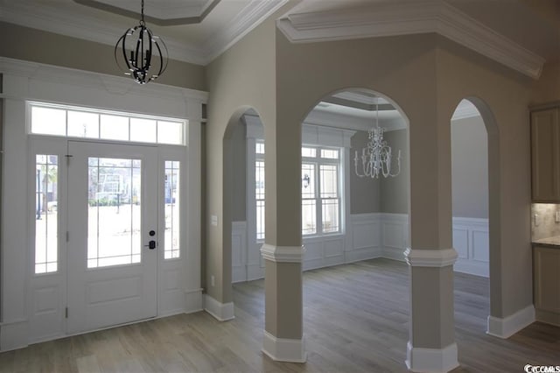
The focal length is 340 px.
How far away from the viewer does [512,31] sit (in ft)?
11.2

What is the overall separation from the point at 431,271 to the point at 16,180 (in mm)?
4103

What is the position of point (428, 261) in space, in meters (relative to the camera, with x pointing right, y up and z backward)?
(1.27, -0.64, -2.92)

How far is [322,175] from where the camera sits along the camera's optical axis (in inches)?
286

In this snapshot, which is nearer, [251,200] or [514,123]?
[514,123]

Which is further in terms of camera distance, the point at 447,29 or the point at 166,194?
the point at 166,194

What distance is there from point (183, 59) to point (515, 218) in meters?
4.47

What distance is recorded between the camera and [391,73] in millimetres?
3084

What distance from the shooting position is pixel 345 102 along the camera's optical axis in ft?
21.2

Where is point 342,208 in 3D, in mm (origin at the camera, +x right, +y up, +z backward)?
(1369, -488, -7453)

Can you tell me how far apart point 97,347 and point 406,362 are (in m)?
3.02

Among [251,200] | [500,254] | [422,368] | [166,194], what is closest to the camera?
[422,368]

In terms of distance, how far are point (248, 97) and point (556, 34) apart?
10.8 ft

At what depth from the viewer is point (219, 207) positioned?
4.29 m

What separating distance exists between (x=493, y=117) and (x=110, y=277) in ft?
15.2

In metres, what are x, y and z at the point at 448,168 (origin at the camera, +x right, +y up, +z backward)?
(1.50, 0.16, -3.04)

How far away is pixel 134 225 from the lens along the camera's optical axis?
4.13 meters

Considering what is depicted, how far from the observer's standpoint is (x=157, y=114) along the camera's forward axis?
423 centimetres

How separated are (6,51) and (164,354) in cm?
340

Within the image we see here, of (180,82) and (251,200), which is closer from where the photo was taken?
(180,82)

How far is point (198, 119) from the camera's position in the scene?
453 centimetres

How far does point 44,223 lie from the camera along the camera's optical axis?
11.9ft

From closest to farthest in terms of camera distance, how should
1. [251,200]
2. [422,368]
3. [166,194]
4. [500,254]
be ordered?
[422,368]
[500,254]
[166,194]
[251,200]
